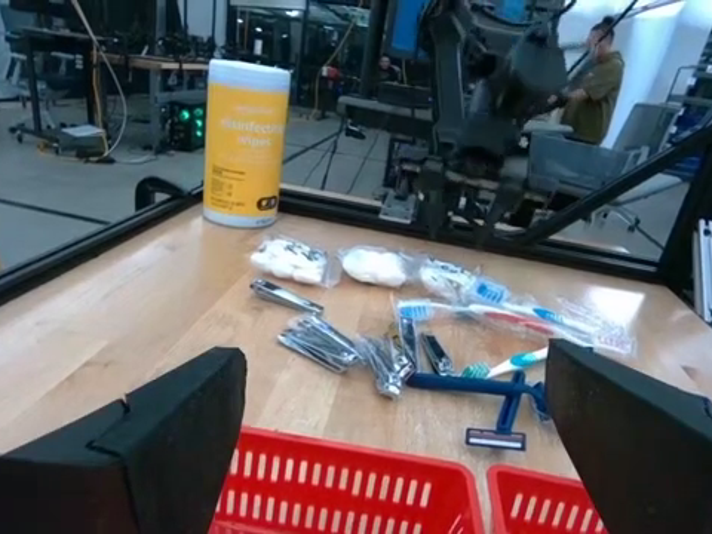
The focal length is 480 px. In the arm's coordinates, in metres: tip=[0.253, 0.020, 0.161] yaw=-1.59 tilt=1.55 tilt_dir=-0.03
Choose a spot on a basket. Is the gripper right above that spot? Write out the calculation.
Basket: at (307, 484)
Spot straight below the gripper: below the picture
Error right in the picture ~ -0.014 m
Error up in the picture ~ 0.097 m
Picture right, in the arm's axes = (cos(yaw), sin(yaw)) = (cos(-1.59), sin(-1.59)) = (-0.019, -1.000)
Picture up, in the arm's axes = (-sin(yaw), cos(yaw)) = (1.000, -0.019)
Move = error right * picture right + error up * picture up = -0.014 * (-0.019, -1.000) + 0.097 * (1.000, -0.019) = (0.097, 0.012) m
Goal = tip + move = (0.253, 0.020) + (0.097, 0.012) = (0.350, 0.032) m
Distance to move = sqrt(0.097**2 + 0.012**2) = 0.098 m
Lined up (within 0.02 m)? 0.098 >= 0.02, so no
